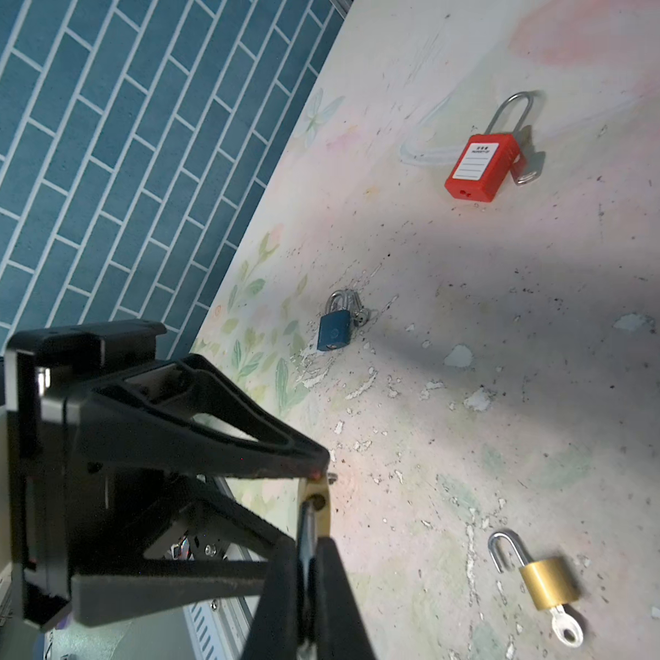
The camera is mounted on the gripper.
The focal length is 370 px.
With the blue padlock @ [334, 330] as the reference, the silver key @ [568, 631] lies to the right in the picture.
With respect to the red padlock @ [478, 168], the blue padlock @ [334, 330] is positioned to the left in the frame.
Increasing the gripper's distance from the small brass padlock @ [544, 583] requires a lateral move to the left.
The answer for where the blue padlock @ [334, 330] is vertically in the image relative to the silver key @ [568, 631] is up.
the small brass padlock @ [544, 583] is the destination; in depth from the camera, the red padlock @ [478, 168] goes closer
Relative to the small brass padlock @ [544, 583], the blue padlock @ [334, 330] in camera depth is farther.
Pushing the red padlock @ [478, 168] to the silver key @ [568, 631] moves it, in depth from the camera, closer
